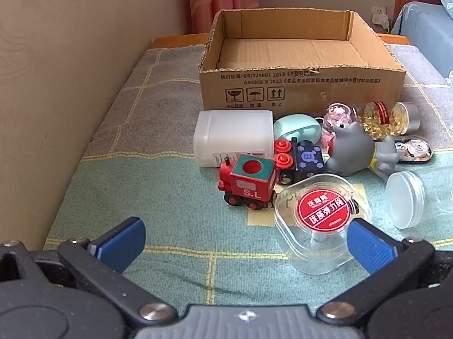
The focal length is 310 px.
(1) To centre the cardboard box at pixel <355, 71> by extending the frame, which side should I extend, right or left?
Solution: Right
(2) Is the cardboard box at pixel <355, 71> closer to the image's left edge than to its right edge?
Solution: No
